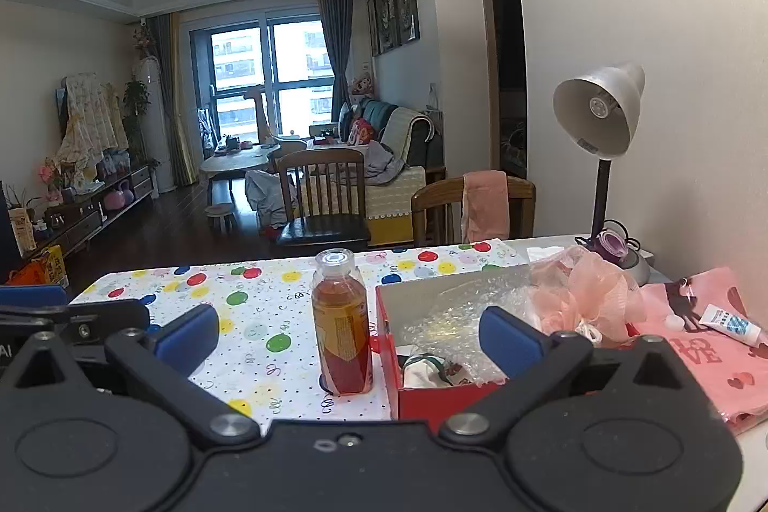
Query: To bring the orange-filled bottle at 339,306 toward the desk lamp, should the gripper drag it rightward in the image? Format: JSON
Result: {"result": "yes"}
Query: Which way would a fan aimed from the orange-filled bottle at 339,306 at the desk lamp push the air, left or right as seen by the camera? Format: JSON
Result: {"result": "right"}
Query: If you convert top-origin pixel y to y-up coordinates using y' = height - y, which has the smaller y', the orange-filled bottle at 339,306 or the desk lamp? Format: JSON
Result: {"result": "the orange-filled bottle"}
